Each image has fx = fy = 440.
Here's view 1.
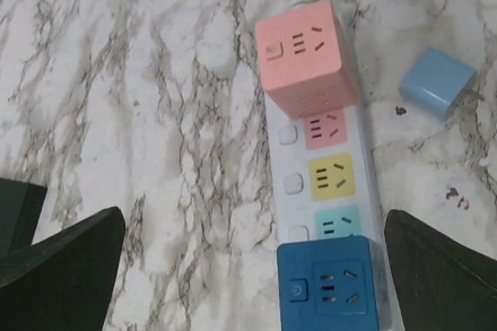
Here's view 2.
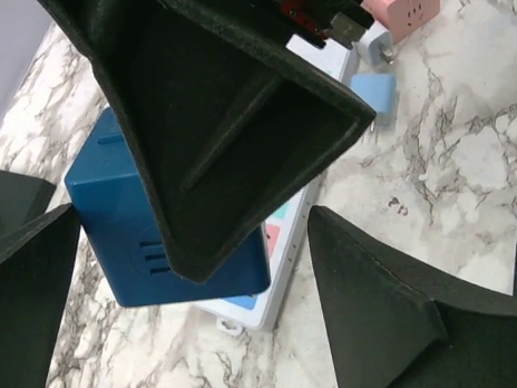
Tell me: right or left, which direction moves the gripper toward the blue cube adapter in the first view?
right
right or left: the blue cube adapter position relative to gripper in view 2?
left
